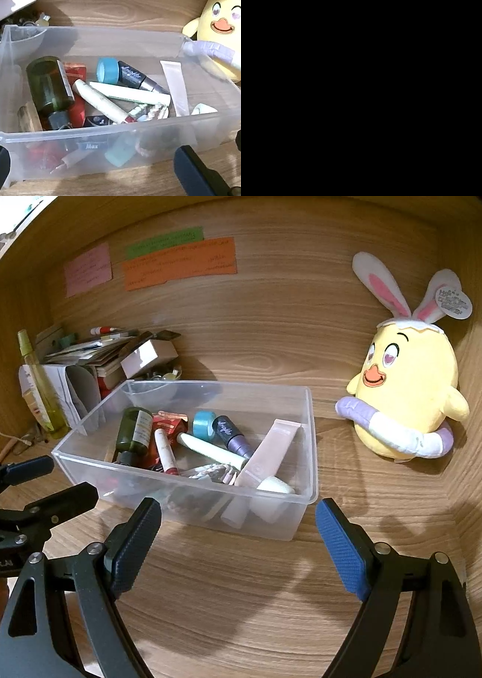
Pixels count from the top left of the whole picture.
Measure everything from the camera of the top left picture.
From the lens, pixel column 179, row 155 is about 0.112m away.
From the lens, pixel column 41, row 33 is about 0.234m away.
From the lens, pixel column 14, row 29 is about 0.217m away.
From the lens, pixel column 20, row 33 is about 0.225m away.
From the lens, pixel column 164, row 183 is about 0.204m away.
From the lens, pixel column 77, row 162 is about 0.167m away.
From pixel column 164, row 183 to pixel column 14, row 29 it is 0.239m.
